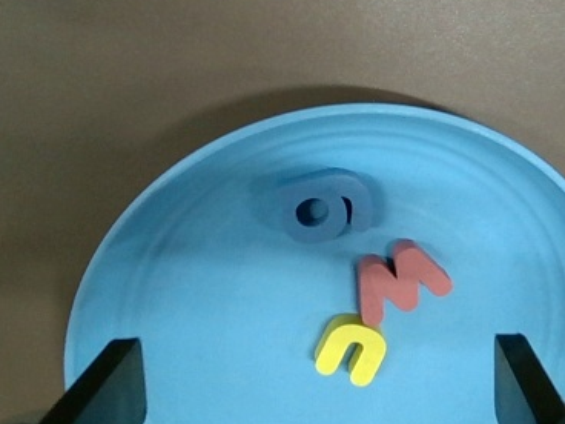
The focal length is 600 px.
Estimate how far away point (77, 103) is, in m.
0.197
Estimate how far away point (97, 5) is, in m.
0.190
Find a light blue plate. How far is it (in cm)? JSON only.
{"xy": [197, 274], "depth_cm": 21.1}
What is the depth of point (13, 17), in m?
0.188
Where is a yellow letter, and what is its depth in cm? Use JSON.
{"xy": [344, 332], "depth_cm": 21.9}
